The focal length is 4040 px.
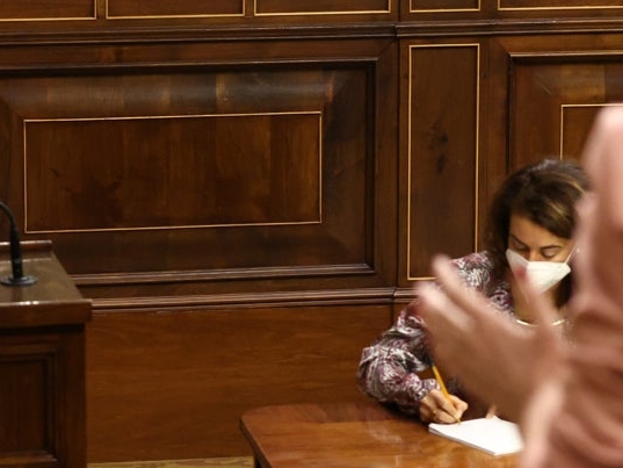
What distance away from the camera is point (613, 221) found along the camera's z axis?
228 cm

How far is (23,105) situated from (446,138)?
36.0 inches

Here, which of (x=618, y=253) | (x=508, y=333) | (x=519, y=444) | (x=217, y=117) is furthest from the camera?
(x=217, y=117)

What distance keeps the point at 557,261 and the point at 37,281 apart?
1.15 meters

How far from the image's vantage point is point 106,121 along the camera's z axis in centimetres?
815

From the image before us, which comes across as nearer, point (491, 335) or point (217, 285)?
point (491, 335)

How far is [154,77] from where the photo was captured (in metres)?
8.21

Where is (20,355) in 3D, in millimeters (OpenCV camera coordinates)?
(-379, 159, 5281)

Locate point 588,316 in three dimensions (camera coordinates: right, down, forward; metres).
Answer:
(0.16, 0.05, 2.32)

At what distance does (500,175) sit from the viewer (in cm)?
848

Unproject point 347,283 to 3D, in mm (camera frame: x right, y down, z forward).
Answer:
(75, 104, 8435)

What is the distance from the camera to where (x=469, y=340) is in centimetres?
281

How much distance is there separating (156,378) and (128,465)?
19 cm

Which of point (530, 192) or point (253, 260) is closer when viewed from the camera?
point (530, 192)

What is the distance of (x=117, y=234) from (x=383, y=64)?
66 cm

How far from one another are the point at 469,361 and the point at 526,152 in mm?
5672

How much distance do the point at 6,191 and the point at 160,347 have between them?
49 centimetres

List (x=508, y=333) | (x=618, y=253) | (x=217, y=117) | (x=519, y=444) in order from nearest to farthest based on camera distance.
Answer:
(x=618, y=253) < (x=508, y=333) < (x=519, y=444) < (x=217, y=117)

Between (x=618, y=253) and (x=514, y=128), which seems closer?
(x=618, y=253)

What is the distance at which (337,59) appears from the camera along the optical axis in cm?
831

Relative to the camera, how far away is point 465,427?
20.0 feet

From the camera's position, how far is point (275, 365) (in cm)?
842

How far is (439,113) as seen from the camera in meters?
8.39
